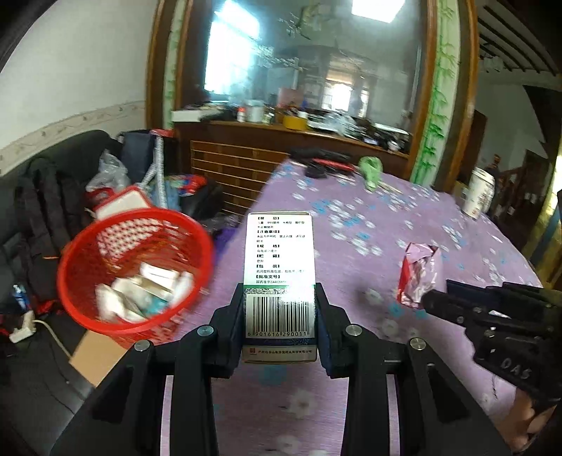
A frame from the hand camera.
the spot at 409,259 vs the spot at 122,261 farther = the spot at 122,261
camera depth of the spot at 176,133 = 102.3 cm
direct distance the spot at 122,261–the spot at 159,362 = 29.8 cm
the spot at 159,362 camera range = 6.1 cm
